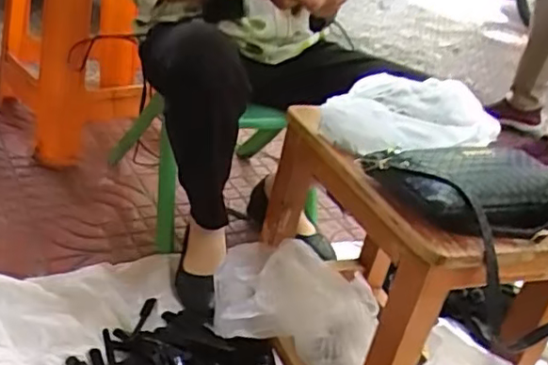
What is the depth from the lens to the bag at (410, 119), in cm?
74.5
